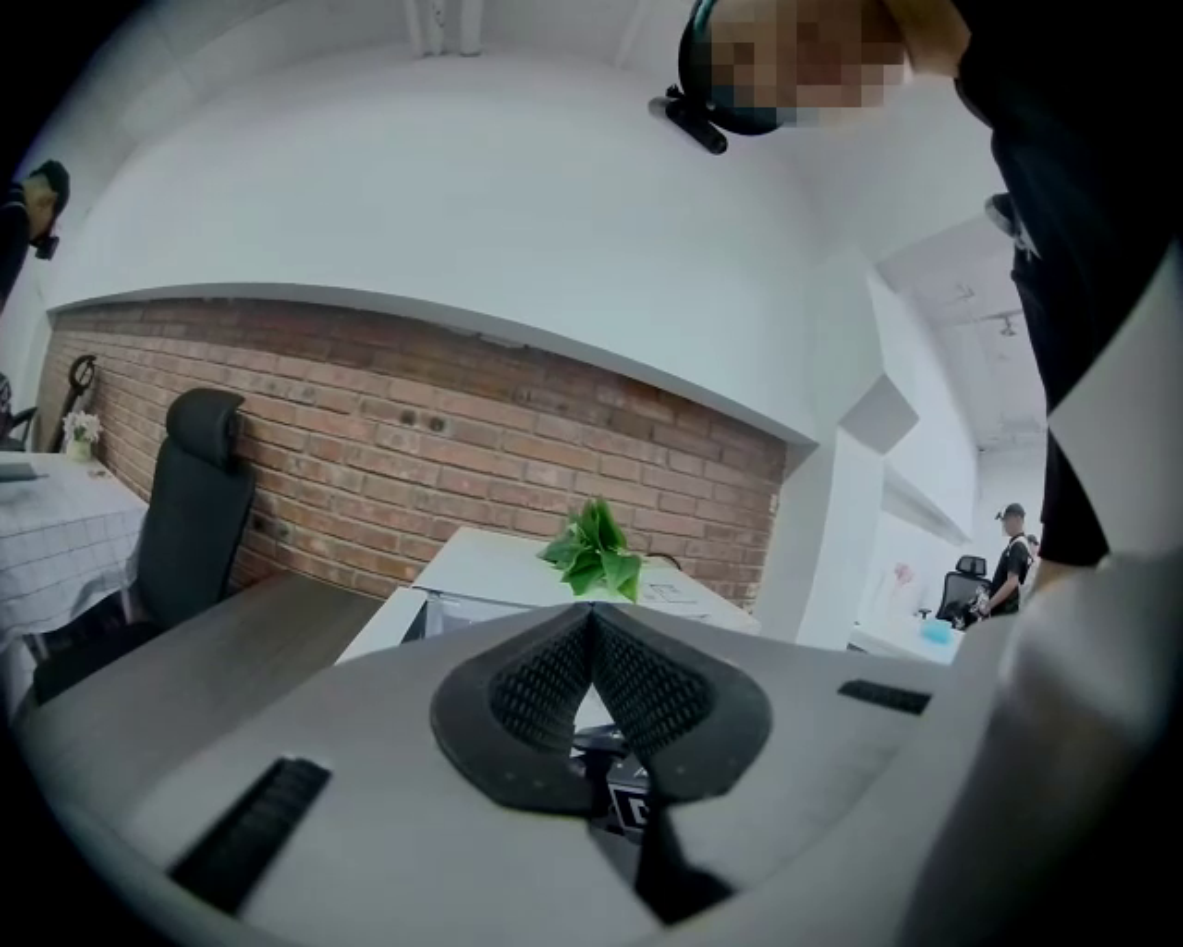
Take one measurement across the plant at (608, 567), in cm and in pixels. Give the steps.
Real span ≈ 14.1 cm
Endpoints: (567, 524), (637, 598)
Apparent span = √((637 − 567)² + (598 − 524)²) = 102 px
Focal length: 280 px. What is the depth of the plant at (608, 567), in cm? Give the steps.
Distance = focal length × real span ÷ apparent span = 280 × 14.1 ÷ 102 = 38.7 cm
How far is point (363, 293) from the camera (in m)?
0.417
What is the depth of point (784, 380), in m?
0.668
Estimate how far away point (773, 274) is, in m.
0.668
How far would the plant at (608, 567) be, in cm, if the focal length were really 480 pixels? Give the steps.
Distance = focal length × real span ÷ apparent span = 480 × 14.1 ÷ 102 = 66.4 cm
